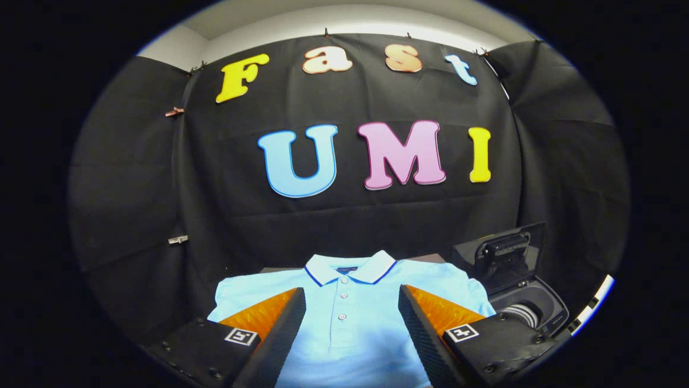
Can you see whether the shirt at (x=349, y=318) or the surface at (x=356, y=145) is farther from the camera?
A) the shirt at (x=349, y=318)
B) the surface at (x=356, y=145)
B
